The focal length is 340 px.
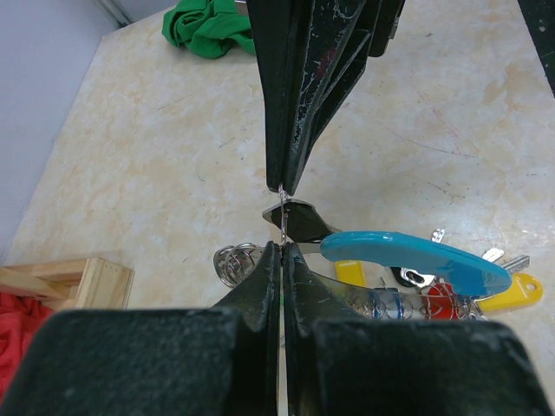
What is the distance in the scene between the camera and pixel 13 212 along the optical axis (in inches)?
20.76

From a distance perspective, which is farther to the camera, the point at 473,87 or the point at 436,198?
the point at 473,87

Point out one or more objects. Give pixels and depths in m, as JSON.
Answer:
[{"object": "counter", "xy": [174, 156], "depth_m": 0.451}]

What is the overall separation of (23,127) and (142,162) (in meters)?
0.259

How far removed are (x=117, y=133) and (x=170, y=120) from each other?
10.6cm

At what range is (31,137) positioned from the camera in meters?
0.568

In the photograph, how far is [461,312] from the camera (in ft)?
0.770

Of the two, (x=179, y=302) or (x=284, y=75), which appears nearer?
(x=284, y=75)

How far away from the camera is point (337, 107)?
0.165 meters

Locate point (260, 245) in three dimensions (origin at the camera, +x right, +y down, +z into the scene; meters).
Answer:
(-0.021, 0.037, 0.338)

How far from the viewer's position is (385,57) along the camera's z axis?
0.380 meters

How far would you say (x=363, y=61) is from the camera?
0.164 metres

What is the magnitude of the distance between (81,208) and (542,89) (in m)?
0.562

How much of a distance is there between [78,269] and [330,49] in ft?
1.150

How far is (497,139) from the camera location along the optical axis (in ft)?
0.953

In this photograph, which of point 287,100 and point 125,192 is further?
point 125,192

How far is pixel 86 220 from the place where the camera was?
46.7cm

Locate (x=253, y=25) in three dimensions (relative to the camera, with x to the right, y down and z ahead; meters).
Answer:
(-0.010, -0.064, 0.118)
